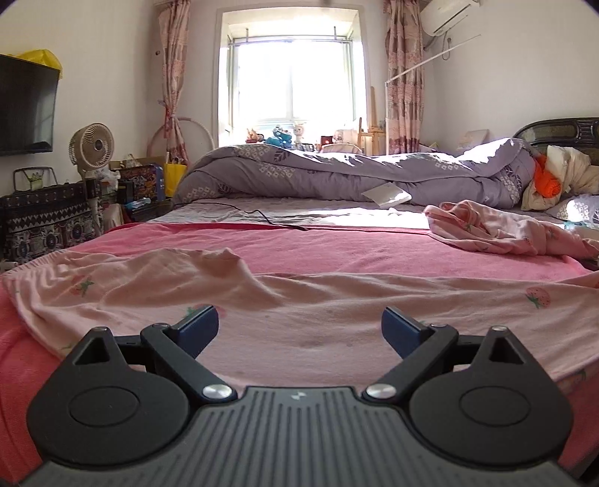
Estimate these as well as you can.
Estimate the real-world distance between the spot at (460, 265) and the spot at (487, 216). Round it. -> ~26 cm
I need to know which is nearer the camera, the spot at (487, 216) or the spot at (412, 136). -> the spot at (487, 216)
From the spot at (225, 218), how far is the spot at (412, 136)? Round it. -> ~213 cm
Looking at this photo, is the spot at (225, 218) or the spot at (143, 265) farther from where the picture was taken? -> the spot at (225, 218)
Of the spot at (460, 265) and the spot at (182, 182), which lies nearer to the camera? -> the spot at (460, 265)
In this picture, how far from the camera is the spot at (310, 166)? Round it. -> ~110 cm
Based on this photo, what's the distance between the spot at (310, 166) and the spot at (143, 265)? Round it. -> ~93 cm
